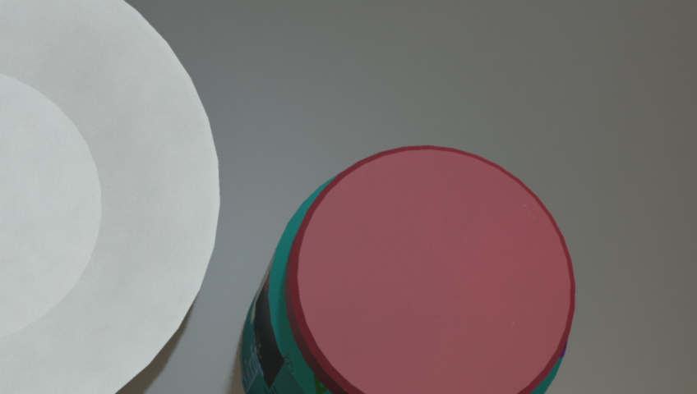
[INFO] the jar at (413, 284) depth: 58 centimetres
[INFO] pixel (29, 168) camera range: 67 centimetres
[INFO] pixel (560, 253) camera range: 59 centimetres
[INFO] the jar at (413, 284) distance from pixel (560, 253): 4 centimetres
